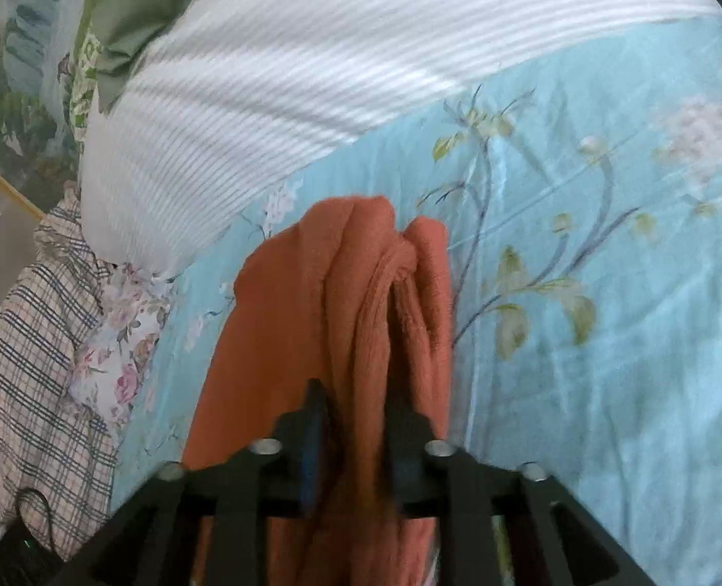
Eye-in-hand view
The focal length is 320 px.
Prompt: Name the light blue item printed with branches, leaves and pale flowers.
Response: A bedsheet

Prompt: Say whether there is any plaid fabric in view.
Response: Yes, there is plaid fabric on the left side.

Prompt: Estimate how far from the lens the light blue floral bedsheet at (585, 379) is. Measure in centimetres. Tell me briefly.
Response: Estimated at 9.1 centimetres.

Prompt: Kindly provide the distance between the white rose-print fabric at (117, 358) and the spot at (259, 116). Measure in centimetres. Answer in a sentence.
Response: That's roughly 64.8 centimetres.

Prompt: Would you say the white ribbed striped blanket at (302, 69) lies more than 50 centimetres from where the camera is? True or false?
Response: False

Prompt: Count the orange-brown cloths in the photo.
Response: One cloth

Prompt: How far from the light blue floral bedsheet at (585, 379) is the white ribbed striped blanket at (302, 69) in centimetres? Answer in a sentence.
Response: It's about 32.1 centimetres.

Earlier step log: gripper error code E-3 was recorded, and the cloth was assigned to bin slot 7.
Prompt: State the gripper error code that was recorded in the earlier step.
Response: The recorded gripper error code was E-3.

